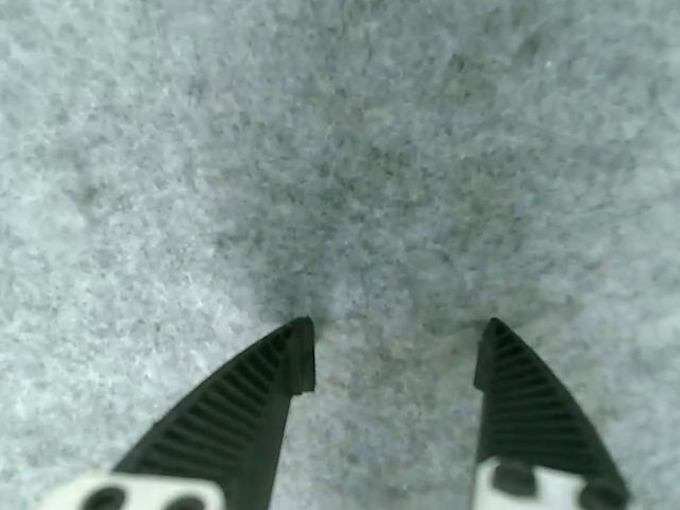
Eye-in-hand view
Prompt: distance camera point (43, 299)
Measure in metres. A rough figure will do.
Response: 0.12m

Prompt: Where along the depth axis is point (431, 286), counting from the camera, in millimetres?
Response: 119mm

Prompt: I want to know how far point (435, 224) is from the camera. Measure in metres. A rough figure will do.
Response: 0.11m

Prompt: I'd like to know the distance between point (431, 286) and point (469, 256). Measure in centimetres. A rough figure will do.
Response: 1cm

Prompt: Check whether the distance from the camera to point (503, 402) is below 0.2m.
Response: Yep

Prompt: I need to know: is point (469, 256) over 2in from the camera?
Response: Yep

